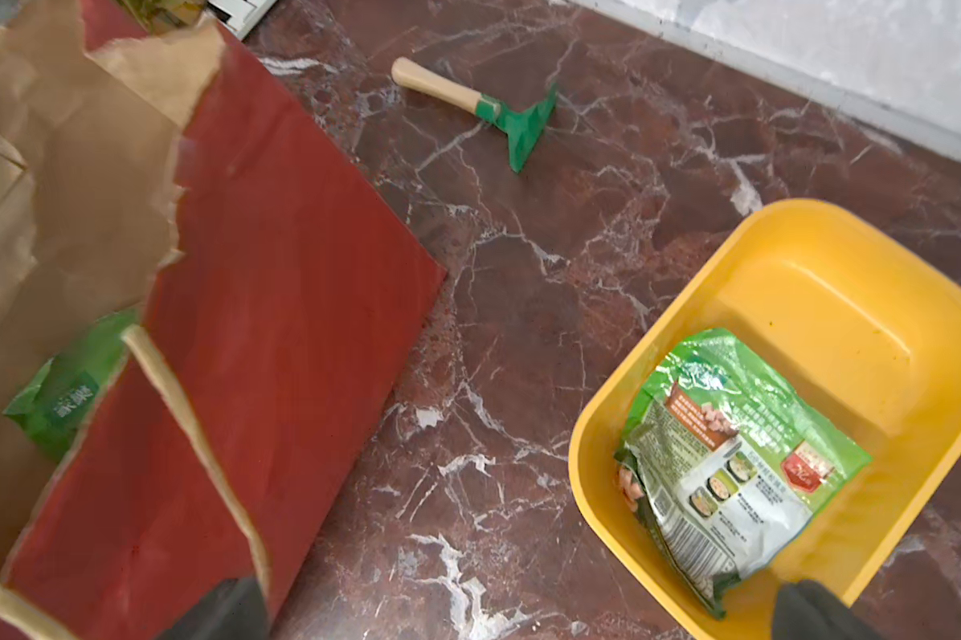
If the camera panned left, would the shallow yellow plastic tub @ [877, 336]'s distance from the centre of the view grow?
yes
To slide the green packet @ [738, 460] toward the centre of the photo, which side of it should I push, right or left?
right
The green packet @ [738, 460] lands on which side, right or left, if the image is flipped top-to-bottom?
right
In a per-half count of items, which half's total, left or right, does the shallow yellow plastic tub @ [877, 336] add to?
right
